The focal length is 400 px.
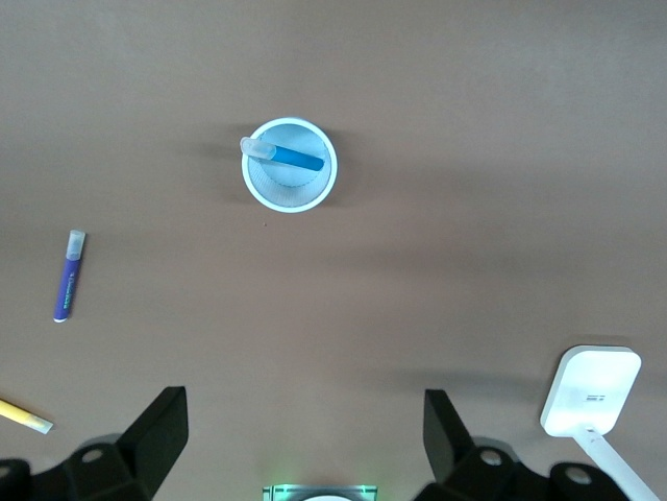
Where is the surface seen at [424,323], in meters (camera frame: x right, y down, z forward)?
(0.126, 0.101, 0.574)

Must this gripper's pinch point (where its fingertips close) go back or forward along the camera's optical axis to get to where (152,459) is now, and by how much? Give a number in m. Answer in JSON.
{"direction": "back", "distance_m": 0.042}

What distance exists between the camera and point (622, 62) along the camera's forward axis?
460 mm

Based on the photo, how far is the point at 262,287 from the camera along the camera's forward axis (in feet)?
1.765

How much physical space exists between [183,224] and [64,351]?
0.261m

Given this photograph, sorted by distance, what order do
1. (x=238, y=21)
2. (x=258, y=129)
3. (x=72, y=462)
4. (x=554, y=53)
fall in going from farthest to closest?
1. (x=554, y=53)
2. (x=238, y=21)
3. (x=258, y=129)
4. (x=72, y=462)

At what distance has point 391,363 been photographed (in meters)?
0.597

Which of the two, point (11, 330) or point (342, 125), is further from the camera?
point (11, 330)

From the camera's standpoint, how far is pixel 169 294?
533mm

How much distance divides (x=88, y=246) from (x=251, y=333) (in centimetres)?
23.5

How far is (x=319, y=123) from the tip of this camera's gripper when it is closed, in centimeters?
36.6

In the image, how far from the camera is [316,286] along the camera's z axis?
542mm

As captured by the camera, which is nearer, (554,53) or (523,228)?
(554,53)

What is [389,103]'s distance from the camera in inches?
18.17

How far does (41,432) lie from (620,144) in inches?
35.53

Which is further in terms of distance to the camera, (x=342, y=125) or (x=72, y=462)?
(x=342, y=125)

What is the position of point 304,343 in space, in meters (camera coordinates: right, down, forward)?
(-0.044, 0.130, 0.574)

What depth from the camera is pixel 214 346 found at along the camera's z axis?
0.567 metres

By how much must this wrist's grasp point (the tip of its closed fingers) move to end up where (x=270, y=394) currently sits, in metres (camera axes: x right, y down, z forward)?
(-0.087, 0.153, 0.440)

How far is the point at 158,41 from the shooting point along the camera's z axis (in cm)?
42.3

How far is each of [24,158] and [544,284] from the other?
2.217 ft

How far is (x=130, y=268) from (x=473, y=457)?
0.509m

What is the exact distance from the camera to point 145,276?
20.51 inches

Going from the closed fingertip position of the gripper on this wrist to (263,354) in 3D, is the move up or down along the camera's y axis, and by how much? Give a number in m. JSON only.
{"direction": "down", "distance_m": 0.086}

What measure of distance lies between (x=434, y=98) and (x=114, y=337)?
0.520 metres

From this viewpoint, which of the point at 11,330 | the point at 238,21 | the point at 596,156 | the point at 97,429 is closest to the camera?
the point at 238,21

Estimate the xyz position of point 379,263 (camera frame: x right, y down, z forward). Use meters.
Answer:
(0.058, 0.015, 0.535)
